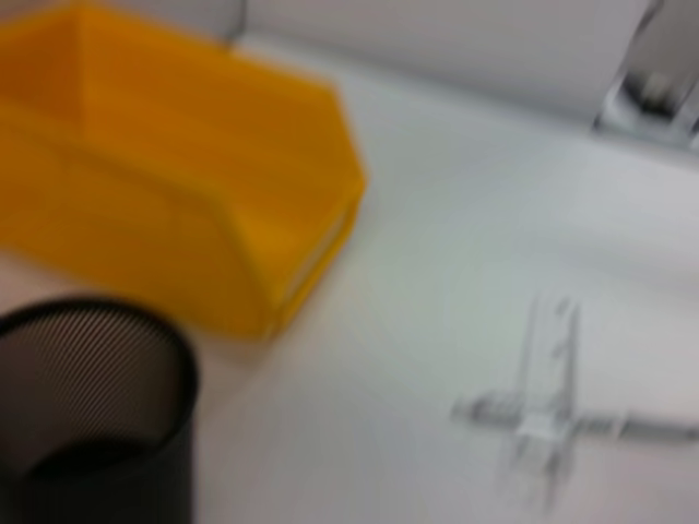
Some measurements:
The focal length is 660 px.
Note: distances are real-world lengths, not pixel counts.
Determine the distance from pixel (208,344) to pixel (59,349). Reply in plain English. Somewhere around 0.121 metres.
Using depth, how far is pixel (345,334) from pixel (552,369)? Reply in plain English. roughly 0.127 metres
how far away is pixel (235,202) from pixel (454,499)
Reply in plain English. It's about 0.247 metres.
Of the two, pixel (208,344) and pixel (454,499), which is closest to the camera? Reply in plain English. Pixel (454,499) is the nearer one.
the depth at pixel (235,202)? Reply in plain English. Looks like 0.466 metres.
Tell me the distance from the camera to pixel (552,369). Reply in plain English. It's roughly 0.407 metres from the lens.
